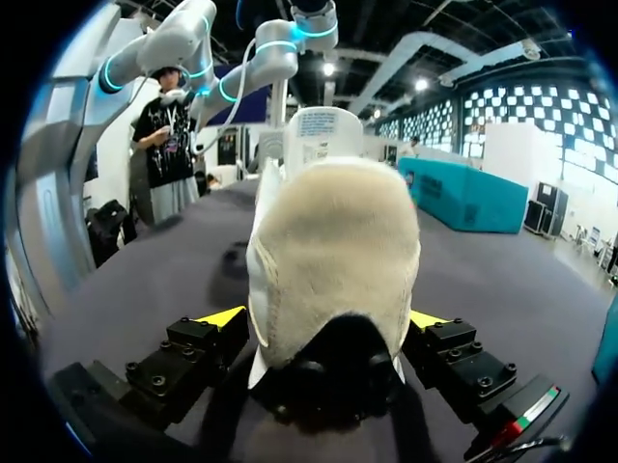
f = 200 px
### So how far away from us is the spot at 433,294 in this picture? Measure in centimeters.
18.5 centimeters

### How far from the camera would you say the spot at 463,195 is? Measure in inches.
13.4 inches

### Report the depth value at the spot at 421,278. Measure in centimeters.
21.3 centimeters

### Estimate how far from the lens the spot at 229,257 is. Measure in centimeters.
23.9 centimeters

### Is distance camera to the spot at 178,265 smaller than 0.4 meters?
yes

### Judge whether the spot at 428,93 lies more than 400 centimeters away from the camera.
yes

